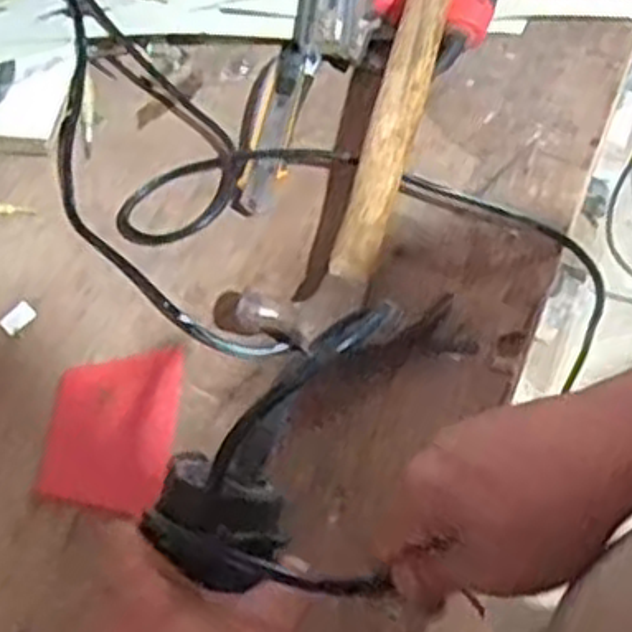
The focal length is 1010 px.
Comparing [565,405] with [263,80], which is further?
[263,80]

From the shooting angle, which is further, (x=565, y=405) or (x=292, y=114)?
(x=292, y=114)

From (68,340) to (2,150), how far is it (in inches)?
6.77

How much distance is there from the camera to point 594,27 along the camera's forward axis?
768 millimetres

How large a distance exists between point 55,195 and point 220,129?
0.133 meters

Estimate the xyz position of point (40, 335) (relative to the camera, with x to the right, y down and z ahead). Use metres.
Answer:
(-0.192, 0.013, 0.711)

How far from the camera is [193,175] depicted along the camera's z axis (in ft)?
2.445

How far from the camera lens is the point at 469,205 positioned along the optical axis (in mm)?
695

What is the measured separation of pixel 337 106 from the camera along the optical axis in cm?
76.7

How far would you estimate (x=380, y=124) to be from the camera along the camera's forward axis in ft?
2.284

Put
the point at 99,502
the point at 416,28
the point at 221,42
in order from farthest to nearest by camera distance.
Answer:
1. the point at 221,42
2. the point at 416,28
3. the point at 99,502

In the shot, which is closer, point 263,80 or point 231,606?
point 231,606

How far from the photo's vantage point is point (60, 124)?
0.775 metres

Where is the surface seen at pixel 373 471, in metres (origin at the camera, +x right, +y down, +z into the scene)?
(0.035, 0.094, 0.642)

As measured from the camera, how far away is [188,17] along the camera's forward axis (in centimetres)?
79.6

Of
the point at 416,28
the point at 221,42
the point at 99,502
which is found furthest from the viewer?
the point at 221,42

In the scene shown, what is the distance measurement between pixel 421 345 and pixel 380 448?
0.224 feet

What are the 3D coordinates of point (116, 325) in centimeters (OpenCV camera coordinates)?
(-13.8, 0.6, 70.2)

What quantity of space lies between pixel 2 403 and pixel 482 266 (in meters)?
0.334

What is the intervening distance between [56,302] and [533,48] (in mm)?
407

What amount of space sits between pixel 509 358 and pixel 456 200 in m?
0.115

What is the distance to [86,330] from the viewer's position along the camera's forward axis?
27.80 inches

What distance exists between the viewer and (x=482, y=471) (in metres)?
0.413
